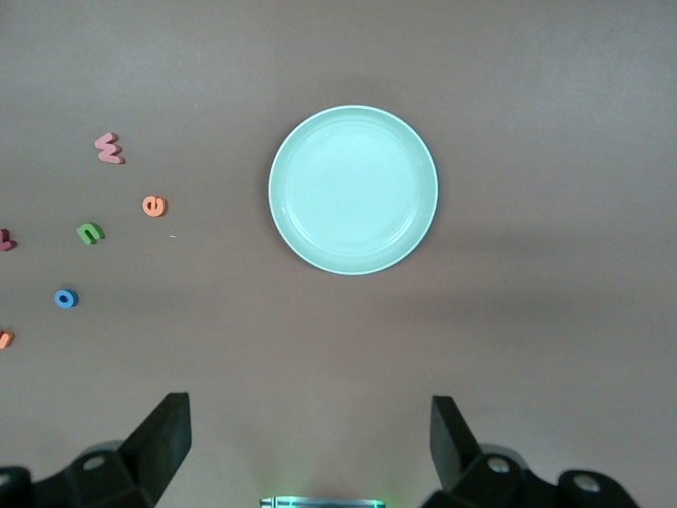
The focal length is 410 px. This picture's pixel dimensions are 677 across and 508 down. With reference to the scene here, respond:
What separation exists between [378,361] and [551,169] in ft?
1.084

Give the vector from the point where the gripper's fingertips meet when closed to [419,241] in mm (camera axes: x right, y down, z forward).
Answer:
(105, -76, 332)

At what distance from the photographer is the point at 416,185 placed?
0.490m

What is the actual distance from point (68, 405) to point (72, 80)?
0.447 meters

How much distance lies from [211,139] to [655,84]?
1.706 ft

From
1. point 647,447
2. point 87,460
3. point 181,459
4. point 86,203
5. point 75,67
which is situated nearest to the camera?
point 87,460

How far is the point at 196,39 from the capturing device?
1.498 feet

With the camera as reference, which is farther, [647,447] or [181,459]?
[647,447]

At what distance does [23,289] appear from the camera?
54.0 centimetres

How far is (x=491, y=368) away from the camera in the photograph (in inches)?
22.24

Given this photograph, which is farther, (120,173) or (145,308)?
(145,308)

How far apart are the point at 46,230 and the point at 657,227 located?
30.53 inches

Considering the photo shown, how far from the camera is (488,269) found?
20.74 inches

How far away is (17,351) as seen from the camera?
567 mm

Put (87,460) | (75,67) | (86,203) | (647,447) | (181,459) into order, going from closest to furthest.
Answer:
(87,460), (181,459), (75,67), (86,203), (647,447)

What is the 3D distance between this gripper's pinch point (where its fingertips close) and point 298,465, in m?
0.521

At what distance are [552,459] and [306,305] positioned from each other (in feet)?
1.435

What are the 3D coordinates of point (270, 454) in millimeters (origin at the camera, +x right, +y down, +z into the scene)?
(-106, 298, 610)

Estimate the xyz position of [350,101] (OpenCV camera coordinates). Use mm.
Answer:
(11, -179, 474)

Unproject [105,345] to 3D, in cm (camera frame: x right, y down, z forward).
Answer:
(-32.7, 12.5, 56.3)

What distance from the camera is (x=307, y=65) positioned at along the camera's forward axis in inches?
18.26

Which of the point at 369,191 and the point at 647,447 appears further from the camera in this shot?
the point at 647,447

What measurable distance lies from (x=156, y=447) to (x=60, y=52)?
517 mm

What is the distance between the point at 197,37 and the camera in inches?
17.95

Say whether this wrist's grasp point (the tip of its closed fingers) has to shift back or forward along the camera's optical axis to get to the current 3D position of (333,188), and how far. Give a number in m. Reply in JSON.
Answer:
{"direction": "forward", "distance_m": 0.333}

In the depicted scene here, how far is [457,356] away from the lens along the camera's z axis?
0.560 metres

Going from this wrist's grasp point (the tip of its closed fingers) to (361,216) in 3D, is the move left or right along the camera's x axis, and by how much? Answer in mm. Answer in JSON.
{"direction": "right", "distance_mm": 35}
